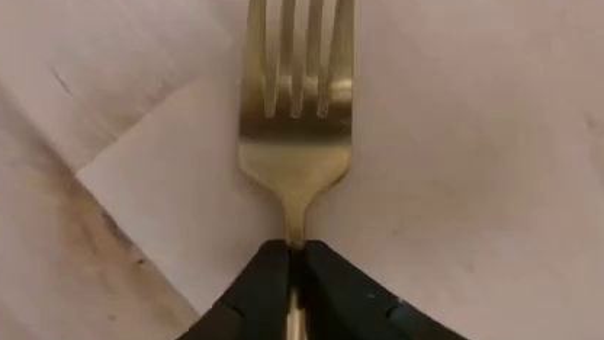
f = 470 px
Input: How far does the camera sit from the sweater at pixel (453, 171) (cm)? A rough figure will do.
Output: I don't see any sweater in this image.
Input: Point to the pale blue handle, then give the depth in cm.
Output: I can't find the pale blue handle in this picture.
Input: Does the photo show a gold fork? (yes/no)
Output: Yes
